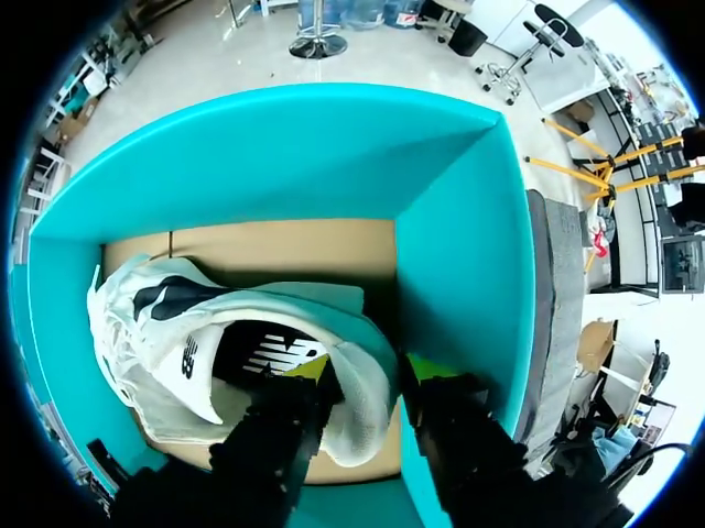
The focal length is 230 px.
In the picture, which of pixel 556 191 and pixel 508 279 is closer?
pixel 508 279

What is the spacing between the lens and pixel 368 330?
10.5 centimetres

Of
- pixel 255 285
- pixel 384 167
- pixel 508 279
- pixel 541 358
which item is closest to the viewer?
pixel 508 279

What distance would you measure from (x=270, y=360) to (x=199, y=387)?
5.5 cm

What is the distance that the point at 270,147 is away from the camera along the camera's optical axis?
0.233 feet

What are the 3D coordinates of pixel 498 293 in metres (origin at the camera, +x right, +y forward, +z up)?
(0.045, 0.072, -0.008)

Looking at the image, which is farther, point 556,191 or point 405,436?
point 556,191

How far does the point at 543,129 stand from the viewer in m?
1.190

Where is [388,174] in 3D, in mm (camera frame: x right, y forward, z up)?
(9, 103, 46)

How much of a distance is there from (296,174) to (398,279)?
0.117 meters

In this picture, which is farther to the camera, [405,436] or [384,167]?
[405,436]

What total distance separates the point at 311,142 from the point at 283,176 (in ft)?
0.104

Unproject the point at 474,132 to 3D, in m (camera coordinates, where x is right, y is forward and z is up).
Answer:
(0.036, 0.064, 0.048)

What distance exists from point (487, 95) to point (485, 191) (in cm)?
175.8

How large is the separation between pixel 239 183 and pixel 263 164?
24mm

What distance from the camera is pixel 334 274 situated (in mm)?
179

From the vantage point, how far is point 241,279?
0.547ft

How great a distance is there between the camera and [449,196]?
0.323 feet

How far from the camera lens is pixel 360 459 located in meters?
0.068

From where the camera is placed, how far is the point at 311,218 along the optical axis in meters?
0.173

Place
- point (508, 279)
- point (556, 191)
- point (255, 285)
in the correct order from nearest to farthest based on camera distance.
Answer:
1. point (508, 279)
2. point (255, 285)
3. point (556, 191)

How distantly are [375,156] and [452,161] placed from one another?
3.3cm

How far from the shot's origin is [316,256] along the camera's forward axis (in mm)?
177
